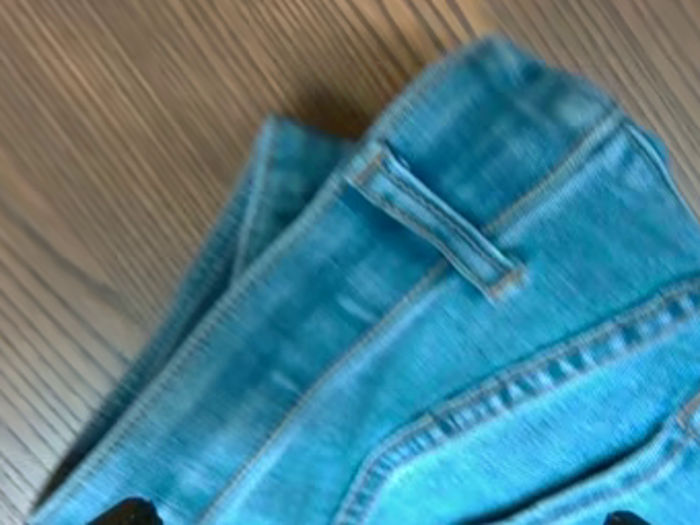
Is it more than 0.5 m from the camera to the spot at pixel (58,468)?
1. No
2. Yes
1.
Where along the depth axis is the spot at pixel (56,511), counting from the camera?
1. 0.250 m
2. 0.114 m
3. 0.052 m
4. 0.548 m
1.
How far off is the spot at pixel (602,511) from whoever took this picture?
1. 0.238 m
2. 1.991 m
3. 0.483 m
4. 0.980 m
1.
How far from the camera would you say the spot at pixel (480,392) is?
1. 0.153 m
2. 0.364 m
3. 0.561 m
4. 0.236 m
4.
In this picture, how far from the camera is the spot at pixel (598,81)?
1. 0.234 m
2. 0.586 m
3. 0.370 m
1.
